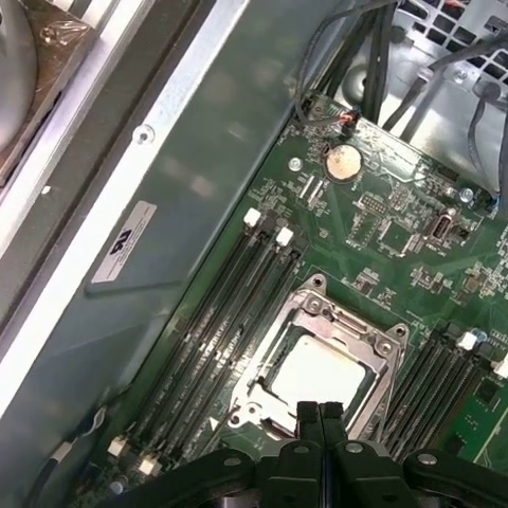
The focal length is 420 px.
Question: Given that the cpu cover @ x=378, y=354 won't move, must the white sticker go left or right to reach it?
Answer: Right.

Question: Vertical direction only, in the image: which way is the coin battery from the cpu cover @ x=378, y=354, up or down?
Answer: Up.

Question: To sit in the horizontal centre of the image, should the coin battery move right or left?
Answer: Left.

